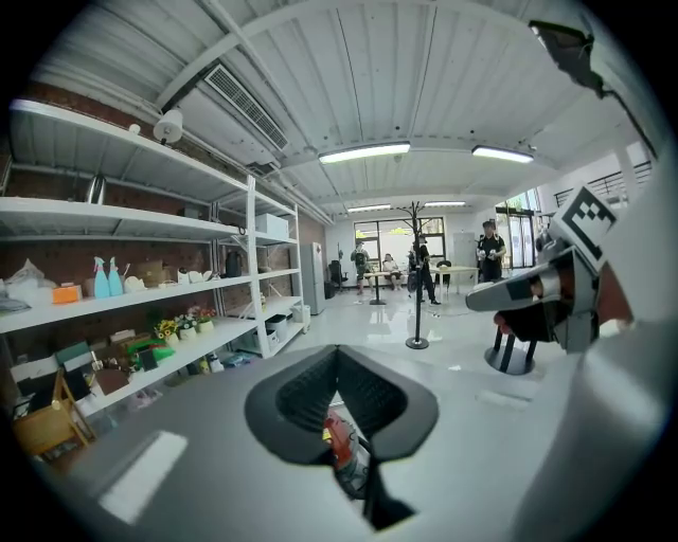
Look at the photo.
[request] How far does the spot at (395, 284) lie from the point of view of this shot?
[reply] 5126 mm, roughly.
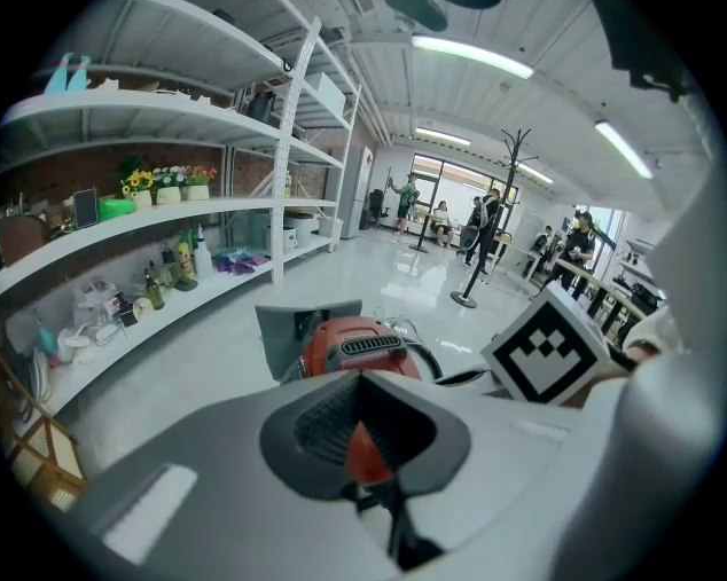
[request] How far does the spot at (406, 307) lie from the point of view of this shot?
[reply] 1263 mm, roughly.
